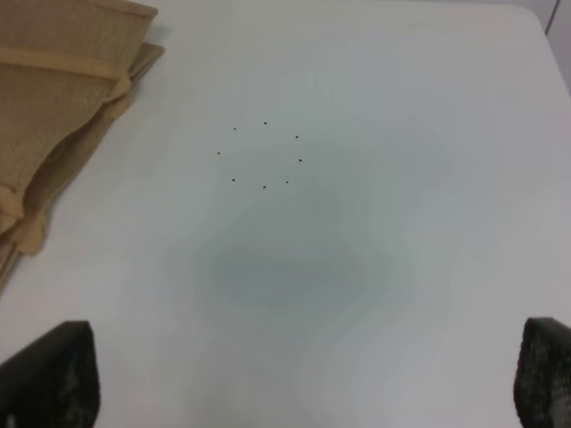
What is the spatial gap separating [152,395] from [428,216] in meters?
0.267

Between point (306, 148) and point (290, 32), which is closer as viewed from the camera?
point (306, 148)

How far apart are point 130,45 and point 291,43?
0.583ft

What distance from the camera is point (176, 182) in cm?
49.9

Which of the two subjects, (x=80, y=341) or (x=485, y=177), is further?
(x=485, y=177)

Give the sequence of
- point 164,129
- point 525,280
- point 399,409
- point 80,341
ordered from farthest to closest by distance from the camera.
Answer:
point 164,129 → point 525,280 → point 399,409 → point 80,341

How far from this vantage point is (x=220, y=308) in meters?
0.421

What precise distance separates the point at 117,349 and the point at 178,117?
24.5cm

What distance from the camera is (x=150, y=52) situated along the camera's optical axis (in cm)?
60.9

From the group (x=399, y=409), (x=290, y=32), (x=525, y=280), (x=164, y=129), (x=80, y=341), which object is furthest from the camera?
(x=290, y=32)

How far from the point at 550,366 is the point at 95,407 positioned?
98mm

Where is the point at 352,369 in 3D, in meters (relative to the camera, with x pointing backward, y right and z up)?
(-0.396, 0.047, -0.110)

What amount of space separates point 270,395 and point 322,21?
0.458 meters

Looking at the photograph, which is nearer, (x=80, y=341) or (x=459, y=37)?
(x=80, y=341)

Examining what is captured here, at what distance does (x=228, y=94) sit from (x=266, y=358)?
0.292 metres

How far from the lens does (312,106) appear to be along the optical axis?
57.3cm

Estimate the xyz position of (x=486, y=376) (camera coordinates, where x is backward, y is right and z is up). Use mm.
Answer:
(-397, 142, -115)

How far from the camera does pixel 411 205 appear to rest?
0.495 meters

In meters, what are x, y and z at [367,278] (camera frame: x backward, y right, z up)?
(-0.444, 0.065, -0.051)

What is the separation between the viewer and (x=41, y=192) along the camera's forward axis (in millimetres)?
470

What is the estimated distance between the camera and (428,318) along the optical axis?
424mm

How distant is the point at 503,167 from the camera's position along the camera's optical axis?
0.529 m

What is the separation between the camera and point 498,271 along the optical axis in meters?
0.455
